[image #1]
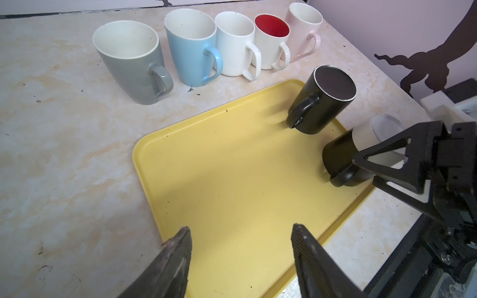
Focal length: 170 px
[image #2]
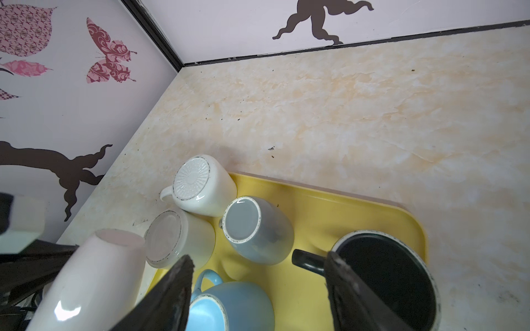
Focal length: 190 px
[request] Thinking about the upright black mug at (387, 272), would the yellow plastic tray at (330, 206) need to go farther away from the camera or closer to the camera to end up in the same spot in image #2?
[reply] Closer
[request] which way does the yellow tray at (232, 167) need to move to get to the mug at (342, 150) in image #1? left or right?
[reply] Right
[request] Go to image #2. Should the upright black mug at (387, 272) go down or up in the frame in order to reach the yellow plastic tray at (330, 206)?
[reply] Up
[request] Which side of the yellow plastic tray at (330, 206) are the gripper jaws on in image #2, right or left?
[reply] Left
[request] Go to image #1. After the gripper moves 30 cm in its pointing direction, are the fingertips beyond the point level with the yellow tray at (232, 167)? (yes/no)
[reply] Yes
